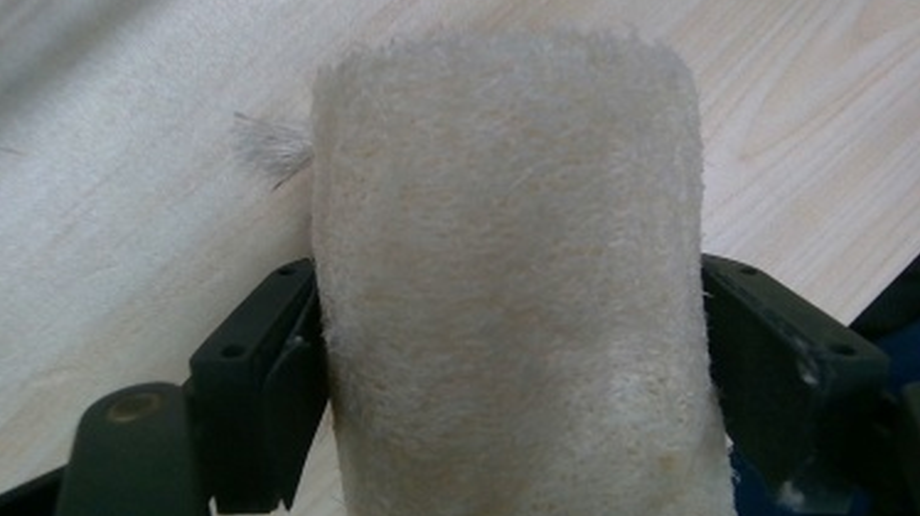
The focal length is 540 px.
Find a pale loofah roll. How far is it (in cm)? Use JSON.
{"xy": [507, 148], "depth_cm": 6.6}
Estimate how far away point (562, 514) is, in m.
0.07
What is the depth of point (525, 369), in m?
0.07
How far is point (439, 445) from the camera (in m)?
0.07
